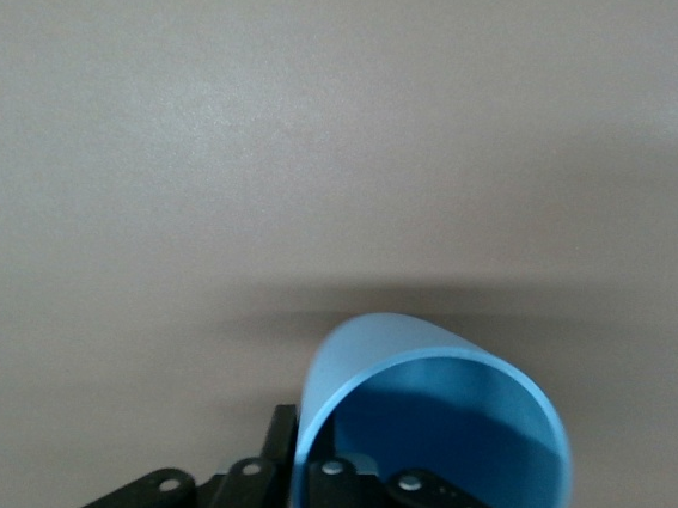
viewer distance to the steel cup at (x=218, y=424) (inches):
No steel cup in this image.
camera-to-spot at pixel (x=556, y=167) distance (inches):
9.0
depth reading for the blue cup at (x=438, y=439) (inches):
7.8
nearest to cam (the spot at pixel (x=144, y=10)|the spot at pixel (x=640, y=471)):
spot at pixel (x=144, y=10)
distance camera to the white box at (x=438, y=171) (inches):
Not in the image.
